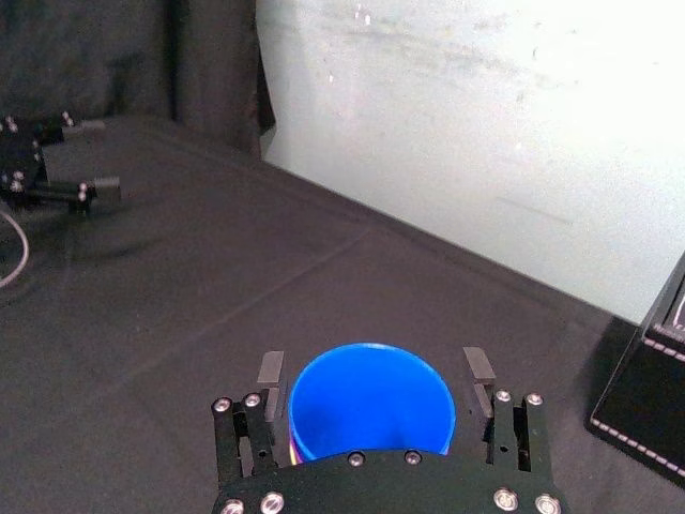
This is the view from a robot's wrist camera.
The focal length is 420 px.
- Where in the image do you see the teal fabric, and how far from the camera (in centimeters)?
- There isn't a teal fabric in this view.
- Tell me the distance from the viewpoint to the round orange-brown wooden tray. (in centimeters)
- No round orange-brown wooden tray in view, so I can't say.
